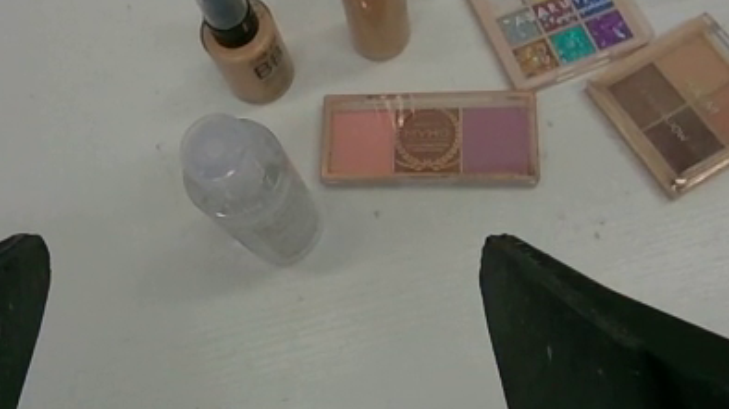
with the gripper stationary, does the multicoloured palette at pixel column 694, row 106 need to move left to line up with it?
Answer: yes
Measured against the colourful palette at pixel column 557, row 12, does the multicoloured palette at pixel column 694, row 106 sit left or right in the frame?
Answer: right
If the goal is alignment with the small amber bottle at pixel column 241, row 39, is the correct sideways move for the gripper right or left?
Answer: left
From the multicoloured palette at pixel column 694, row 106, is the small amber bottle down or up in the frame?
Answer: up
